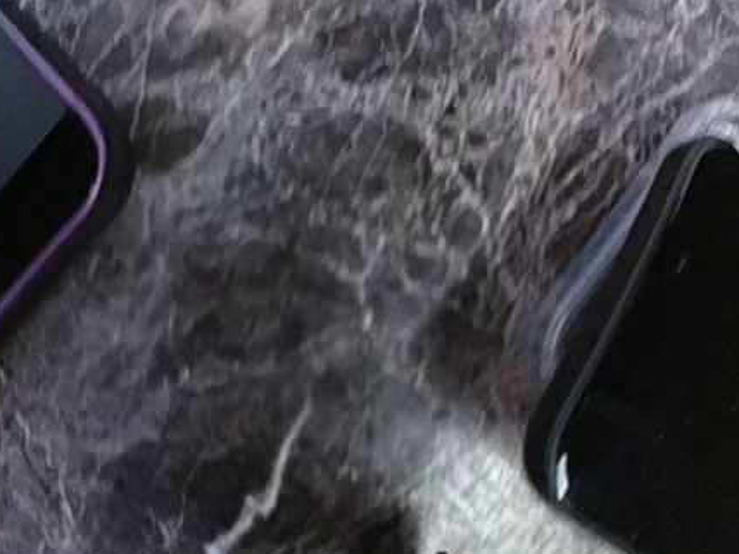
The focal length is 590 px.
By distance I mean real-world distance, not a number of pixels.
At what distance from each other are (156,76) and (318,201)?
0.037 meters

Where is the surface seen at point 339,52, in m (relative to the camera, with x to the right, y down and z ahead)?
(-0.005, -0.040, 0.100)

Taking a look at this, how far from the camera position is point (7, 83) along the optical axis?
3.17 inches

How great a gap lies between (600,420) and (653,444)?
0.012 metres

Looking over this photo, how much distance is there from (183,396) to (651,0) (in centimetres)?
12.3

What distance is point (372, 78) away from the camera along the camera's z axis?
3.97 inches

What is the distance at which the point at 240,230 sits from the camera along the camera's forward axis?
98mm

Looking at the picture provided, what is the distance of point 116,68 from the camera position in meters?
0.095

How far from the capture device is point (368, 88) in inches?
3.97

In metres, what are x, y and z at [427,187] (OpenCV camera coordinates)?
(0.010, -0.016, 0.102)

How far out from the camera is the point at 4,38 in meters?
0.080

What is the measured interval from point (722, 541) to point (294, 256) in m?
0.091

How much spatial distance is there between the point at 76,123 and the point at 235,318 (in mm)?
42

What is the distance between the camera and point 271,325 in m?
0.099

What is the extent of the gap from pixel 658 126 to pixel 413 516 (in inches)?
3.56

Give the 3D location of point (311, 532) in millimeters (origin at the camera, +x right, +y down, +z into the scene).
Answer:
(-10, 46, 101)

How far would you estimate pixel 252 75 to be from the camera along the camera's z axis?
0.322 feet

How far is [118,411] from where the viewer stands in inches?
3.77
